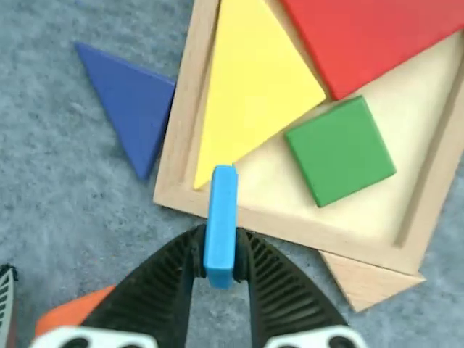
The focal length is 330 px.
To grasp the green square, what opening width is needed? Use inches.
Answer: 1.4
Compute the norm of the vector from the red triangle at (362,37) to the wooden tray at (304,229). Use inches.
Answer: 3.2
